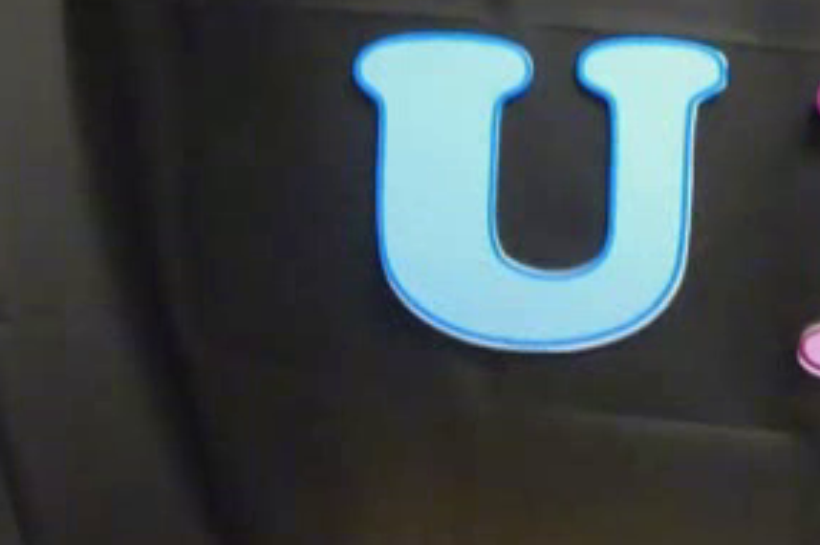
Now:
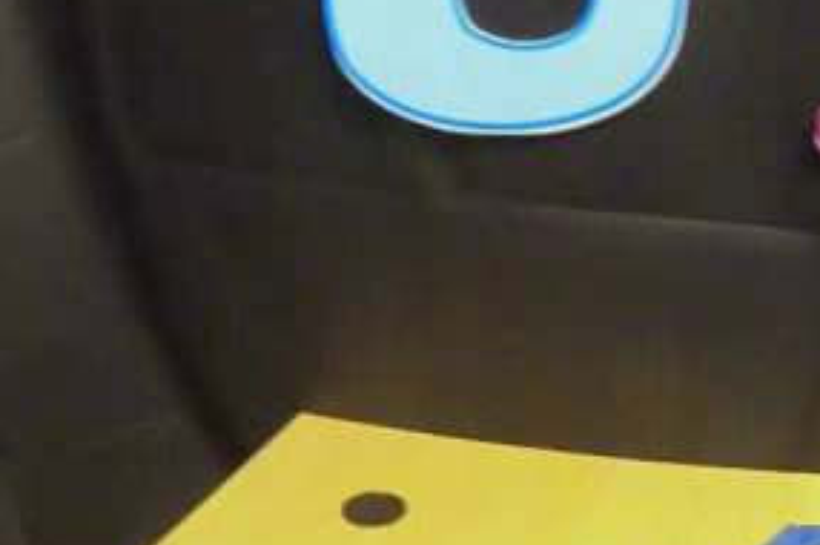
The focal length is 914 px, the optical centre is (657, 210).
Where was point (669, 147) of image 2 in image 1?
[672, 361]
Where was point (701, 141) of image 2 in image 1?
[700, 356]
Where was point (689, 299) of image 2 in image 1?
[687, 486]
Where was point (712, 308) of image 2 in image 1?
[707, 494]
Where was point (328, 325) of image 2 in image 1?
[362, 500]
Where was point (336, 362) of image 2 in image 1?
[368, 532]
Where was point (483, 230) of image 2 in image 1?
[509, 424]
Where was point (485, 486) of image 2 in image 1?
out of view
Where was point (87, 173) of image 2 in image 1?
[147, 349]
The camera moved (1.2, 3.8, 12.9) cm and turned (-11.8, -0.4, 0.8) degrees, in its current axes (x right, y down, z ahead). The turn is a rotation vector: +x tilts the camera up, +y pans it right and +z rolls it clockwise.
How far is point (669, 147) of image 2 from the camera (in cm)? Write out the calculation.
Same point in image 1: (672, 361)
Lens distortion: too large to triangulate
Estimated depth: about 71.4 cm
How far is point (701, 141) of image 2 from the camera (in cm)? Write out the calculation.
Same point in image 1: (700, 356)
Lens distortion: too large to triangulate
Estimated depth: about 70.9 cm
